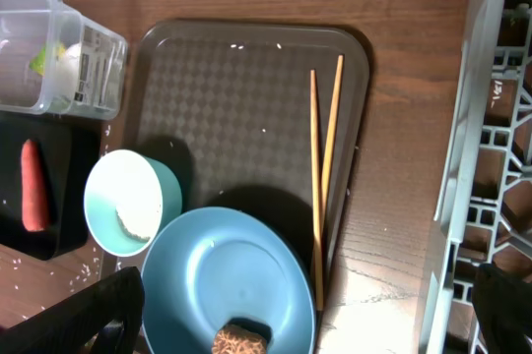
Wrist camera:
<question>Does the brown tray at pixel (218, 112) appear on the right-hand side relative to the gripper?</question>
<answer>nope</answer>
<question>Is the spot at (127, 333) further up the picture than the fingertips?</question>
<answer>Nope.</answer>
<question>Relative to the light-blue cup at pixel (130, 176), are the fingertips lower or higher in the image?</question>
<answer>In the image, the fingertips appear lower than the light-blue cup at pixel (130, 176).</answer>
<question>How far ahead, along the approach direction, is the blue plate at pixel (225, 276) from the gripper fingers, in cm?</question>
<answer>Close to 21.0 centimeters.</answer>
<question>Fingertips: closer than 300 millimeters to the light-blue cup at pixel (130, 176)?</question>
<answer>nope</answer>
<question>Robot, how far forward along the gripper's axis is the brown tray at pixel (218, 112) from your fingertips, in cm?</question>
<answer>Roughly 29.6 centimeters.</answer>
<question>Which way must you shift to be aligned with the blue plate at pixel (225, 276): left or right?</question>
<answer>Left.</answer>
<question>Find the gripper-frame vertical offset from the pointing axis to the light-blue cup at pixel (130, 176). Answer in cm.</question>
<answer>The gripper should go 9.0 centimeters down.</answer>
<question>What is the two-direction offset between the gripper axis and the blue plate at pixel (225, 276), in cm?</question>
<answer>The gripper should go 9.8 centimeters left and 18.4 centimeters down.</answer>
